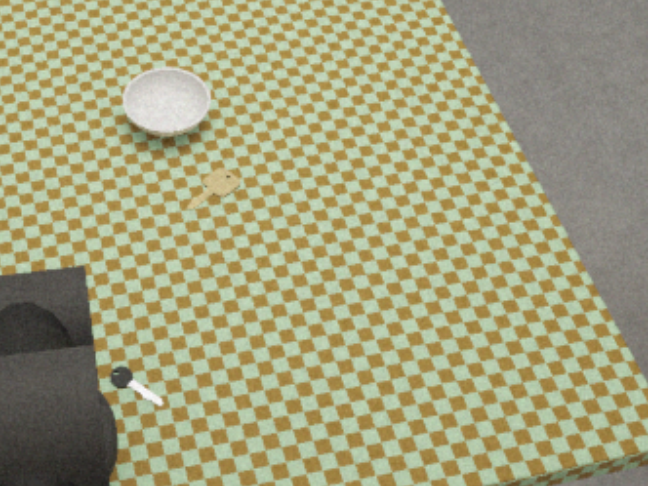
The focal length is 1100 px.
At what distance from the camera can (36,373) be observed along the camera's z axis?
1.802 ft

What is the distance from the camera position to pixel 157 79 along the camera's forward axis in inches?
42.00

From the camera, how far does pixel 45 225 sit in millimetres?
970

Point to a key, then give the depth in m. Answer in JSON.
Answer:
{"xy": [215, 186], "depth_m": 1.012}

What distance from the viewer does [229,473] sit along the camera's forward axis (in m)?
0.850

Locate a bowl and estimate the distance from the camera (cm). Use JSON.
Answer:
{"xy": [166, 102], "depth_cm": 106.7}
